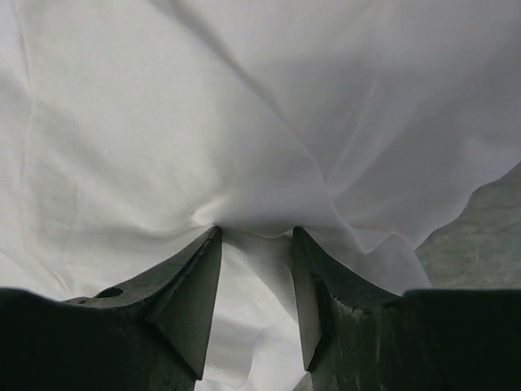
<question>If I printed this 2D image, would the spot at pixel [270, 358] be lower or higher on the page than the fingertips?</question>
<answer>lower</answer>
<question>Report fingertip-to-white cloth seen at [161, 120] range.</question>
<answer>64 millimeters</answer>
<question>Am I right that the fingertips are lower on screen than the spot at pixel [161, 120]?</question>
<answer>yes</answer>
